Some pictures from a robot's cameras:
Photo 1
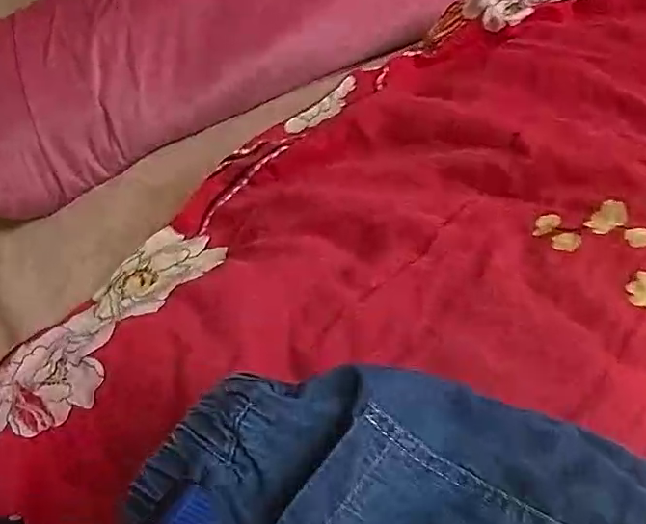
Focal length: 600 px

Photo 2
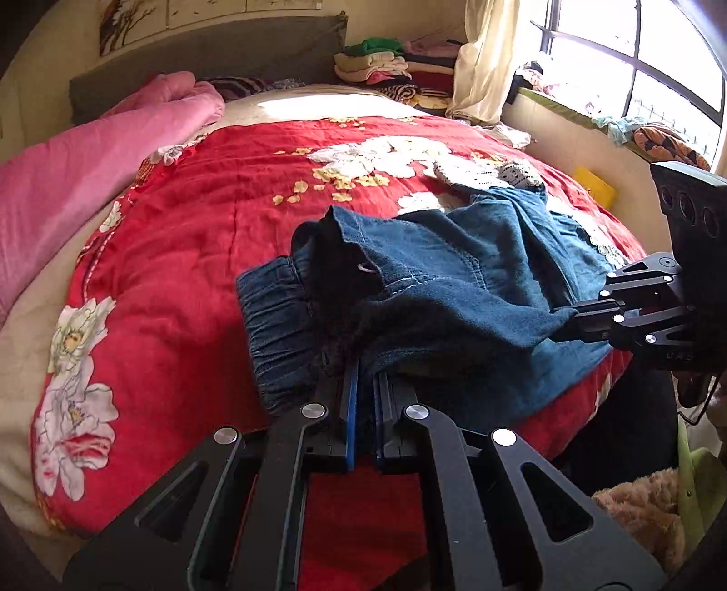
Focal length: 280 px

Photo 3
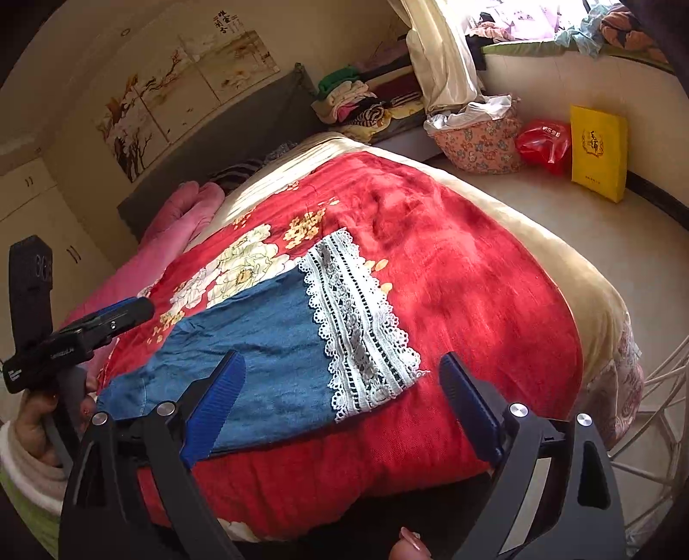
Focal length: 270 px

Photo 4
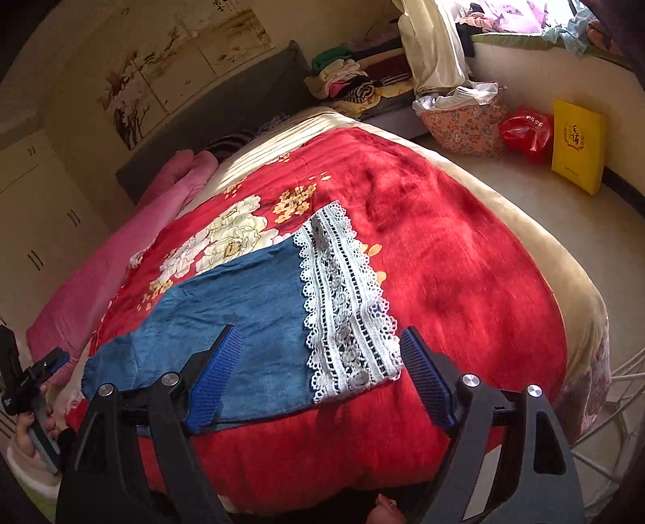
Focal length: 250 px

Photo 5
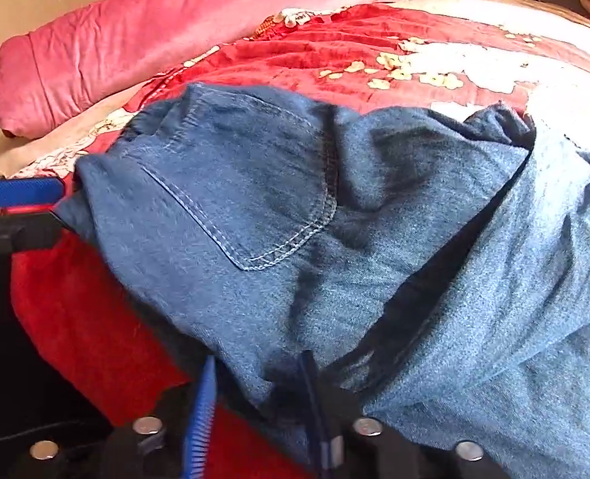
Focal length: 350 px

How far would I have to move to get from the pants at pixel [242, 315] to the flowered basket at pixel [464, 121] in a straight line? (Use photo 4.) approx. 1.368 meters
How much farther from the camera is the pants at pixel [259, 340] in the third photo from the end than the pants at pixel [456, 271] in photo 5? 0.143 meters
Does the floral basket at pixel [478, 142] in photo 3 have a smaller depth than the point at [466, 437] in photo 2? nope
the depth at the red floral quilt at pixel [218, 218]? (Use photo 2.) approx. 0.280 meters
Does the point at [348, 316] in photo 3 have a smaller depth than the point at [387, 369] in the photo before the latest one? nope
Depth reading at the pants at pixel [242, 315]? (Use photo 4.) approx. 0.248 meters
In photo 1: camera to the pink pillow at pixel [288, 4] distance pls approx. 0.601 meters
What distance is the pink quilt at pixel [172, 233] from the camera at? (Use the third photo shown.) approx. 0.969 meters
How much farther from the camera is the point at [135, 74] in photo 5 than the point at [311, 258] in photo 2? 0.416 meters
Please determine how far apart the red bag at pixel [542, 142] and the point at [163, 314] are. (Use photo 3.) approx. 1.638 meters
